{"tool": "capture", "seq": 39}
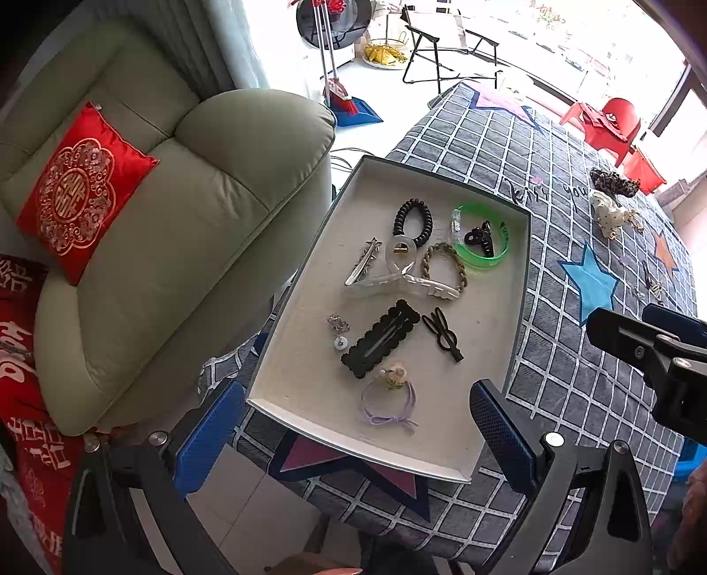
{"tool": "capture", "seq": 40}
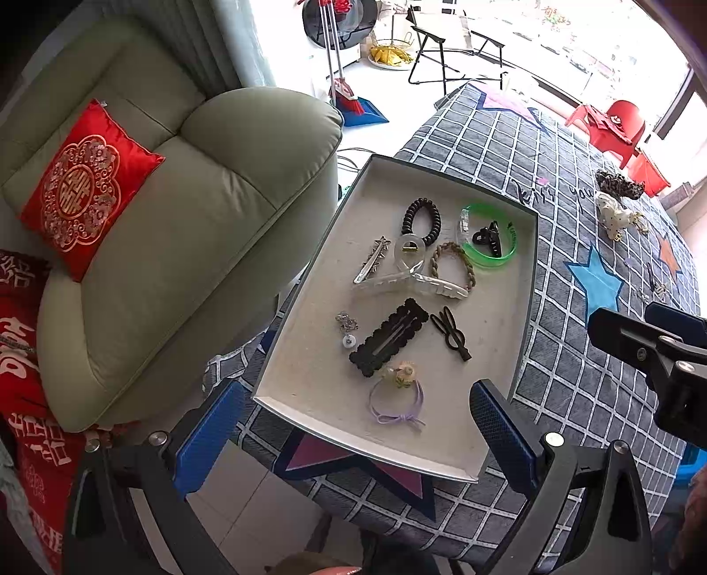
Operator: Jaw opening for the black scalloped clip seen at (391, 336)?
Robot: 2.8 centimeters
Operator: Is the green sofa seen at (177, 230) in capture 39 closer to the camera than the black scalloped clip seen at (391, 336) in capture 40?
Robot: no
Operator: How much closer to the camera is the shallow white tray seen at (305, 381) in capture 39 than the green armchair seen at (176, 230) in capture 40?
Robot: 17.4 centimeters
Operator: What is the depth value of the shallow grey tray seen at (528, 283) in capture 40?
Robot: 24.2 centimeters
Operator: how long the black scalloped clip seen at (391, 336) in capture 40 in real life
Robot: 8.2 centimeters
